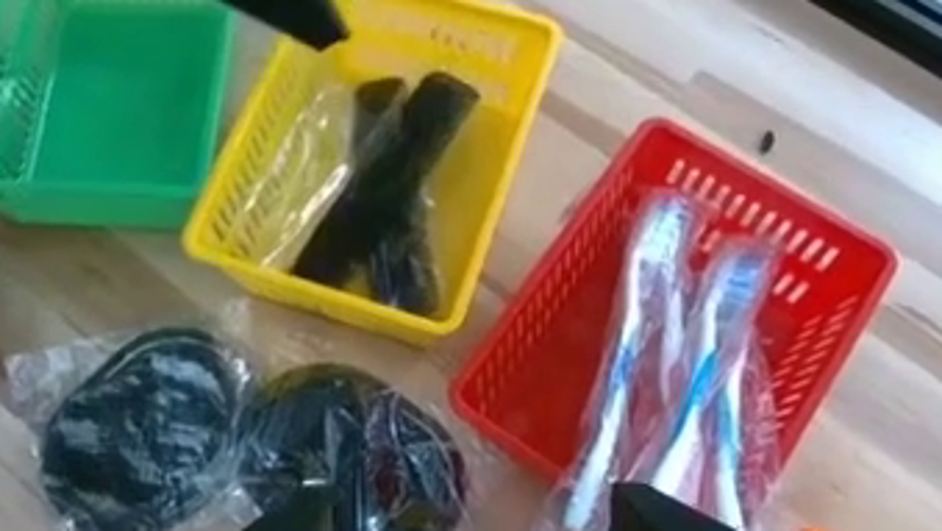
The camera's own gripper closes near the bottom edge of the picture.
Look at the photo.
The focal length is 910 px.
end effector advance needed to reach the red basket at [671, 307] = 23.3cm.
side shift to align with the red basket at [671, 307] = Right: 9.3cm.
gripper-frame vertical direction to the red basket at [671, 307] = Down.
